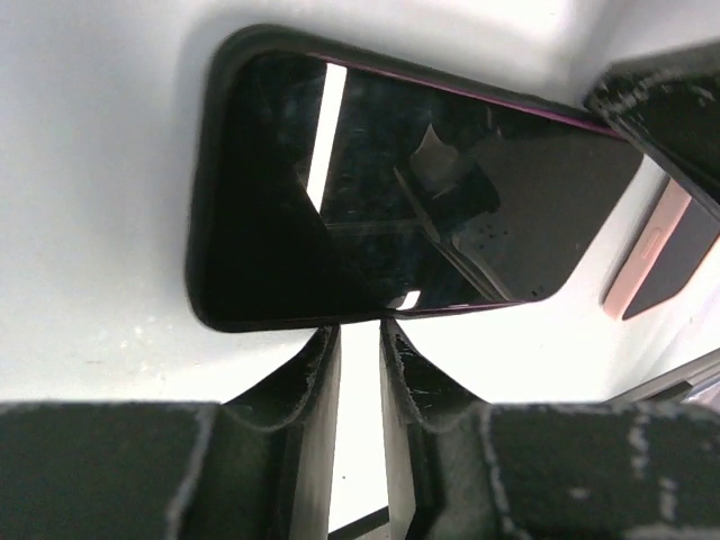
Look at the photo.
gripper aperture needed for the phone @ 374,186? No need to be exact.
about 8 cm

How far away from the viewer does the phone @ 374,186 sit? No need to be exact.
about 12 cm

